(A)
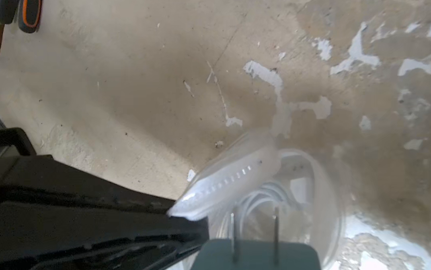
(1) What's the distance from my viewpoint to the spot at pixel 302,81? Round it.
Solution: Roughly 17 cm
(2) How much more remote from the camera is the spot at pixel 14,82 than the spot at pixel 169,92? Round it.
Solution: Roughly 21 cm
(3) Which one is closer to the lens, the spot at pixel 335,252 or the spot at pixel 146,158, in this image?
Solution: The spot at pixel 335,252
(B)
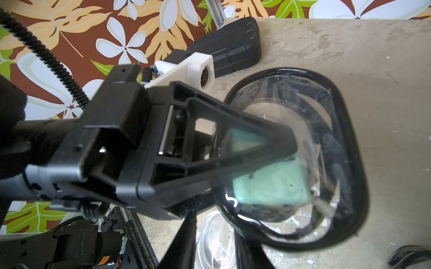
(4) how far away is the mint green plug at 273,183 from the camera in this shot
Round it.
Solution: Roughly 8 cm
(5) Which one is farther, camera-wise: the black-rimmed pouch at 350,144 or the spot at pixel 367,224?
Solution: The spot at pixel 367,224
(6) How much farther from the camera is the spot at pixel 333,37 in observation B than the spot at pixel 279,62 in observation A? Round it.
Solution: 19 cm
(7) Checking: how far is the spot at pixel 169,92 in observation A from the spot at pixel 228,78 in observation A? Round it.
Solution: Roughly 6 cm
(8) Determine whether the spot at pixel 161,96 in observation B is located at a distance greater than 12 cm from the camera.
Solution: No
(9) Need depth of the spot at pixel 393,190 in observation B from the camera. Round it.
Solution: Roughly 22 cm
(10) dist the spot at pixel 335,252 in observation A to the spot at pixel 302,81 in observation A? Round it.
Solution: Roughly 10 cm
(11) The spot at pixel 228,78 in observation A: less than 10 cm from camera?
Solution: No
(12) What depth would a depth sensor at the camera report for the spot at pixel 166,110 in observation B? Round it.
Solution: Roughly 8 cm
